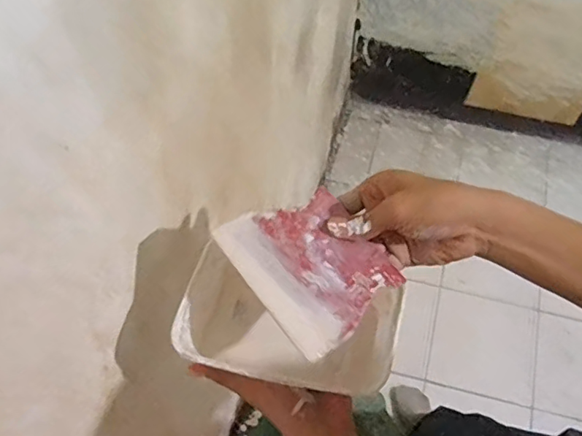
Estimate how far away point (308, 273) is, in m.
0.409
